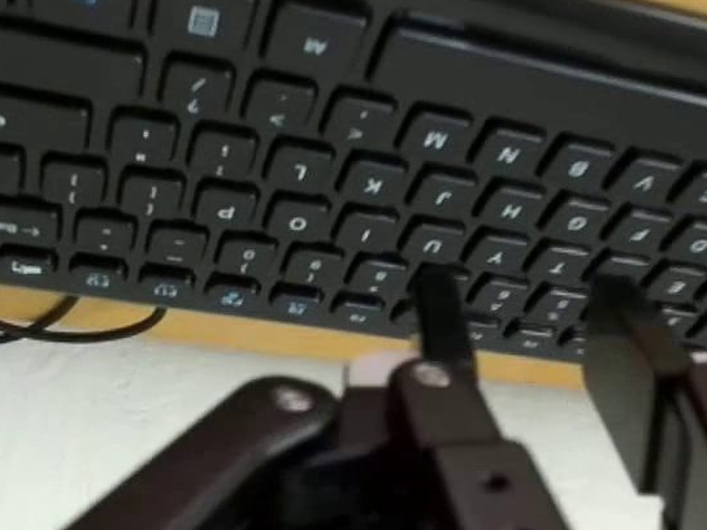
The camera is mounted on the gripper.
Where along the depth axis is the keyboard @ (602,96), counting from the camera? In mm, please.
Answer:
215mm
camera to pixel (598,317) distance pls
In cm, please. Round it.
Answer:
17cm
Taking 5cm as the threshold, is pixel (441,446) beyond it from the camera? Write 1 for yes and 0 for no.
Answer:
1
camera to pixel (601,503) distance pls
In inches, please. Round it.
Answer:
15in
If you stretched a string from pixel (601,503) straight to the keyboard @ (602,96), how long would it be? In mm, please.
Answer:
229mm
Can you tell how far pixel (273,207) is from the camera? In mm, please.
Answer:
244mm
